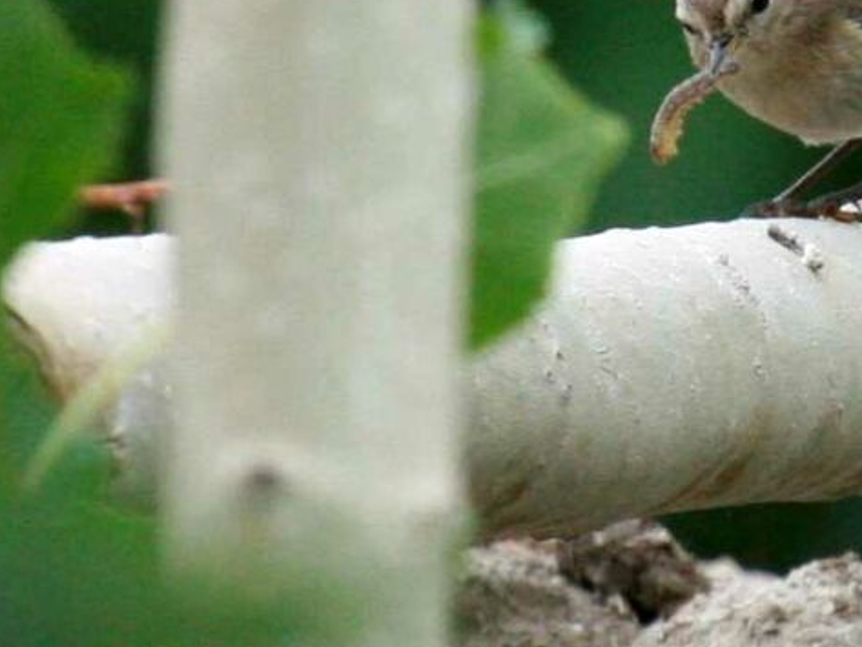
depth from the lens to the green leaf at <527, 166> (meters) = 0.748
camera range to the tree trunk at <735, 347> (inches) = 43.5
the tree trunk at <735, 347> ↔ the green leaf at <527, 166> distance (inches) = 14.2
